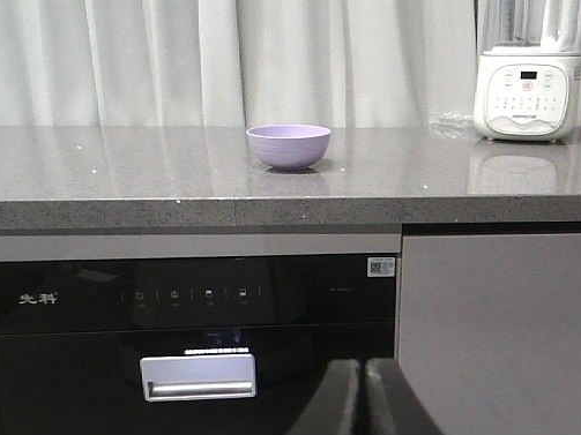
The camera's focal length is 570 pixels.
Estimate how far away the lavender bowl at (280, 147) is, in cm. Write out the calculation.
True size ≈ 11.3 cm
Endpoints: (252, 147), (326, 147)
Size in the image = 326 - 252 = 74 px
Distance from the camera = focal length × true size / size in the image = 570 × 11.3 / 74 = 87.0 cm
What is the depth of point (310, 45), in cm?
130.5
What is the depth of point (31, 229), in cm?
75.7
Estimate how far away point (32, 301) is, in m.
0.80
